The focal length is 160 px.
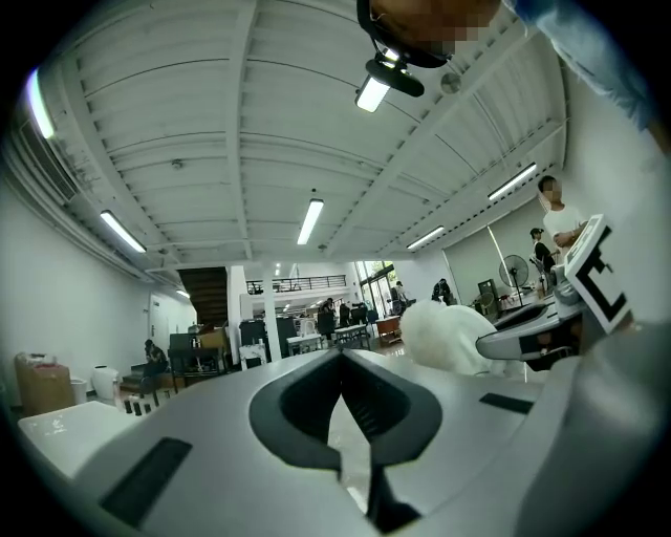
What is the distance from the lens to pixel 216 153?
49.85 inches

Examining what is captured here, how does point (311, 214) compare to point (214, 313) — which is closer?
point (311, 214)

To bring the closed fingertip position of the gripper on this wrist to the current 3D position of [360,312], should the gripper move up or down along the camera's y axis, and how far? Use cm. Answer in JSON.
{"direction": "down", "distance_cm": 122.1}

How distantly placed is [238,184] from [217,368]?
3.142m

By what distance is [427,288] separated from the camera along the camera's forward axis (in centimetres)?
556.8

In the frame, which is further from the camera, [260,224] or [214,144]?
[260,224]

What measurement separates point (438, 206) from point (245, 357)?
5.006 meters

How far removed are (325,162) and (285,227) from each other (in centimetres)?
157.8

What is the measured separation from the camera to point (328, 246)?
13.058 feet

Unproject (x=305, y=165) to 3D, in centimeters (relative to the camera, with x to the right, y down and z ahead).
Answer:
(-41.2, -132.1, 176.5)

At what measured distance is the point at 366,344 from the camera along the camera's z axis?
4091mm

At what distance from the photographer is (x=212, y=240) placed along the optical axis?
2465mm

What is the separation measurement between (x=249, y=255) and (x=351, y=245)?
2.644 metres

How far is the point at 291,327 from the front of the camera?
144.47 inches

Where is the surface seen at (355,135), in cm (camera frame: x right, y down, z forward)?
(19.8, -152.3, 148.0)

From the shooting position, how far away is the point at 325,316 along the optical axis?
4.193 meters

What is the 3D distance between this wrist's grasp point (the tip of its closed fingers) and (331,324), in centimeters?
435.4

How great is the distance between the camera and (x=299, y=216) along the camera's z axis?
2.744m

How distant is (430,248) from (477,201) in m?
2.474

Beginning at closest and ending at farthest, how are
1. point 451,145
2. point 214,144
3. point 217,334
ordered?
1. point 214,144
2. point 451,145
3. point 217,334

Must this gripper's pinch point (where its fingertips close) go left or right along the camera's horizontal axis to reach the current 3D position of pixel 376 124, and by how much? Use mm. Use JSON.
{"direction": "right", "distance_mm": 413}

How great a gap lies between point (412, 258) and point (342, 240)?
348.8cm

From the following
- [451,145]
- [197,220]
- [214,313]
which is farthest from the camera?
[214,313]

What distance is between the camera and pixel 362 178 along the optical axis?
7.040ft

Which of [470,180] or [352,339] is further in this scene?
[352,339]

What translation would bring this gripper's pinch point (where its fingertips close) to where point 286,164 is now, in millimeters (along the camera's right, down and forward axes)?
(-639, -1352, 1575)

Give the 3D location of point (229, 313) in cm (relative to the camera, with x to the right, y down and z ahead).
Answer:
(-247.2, 97.1, 312.6)
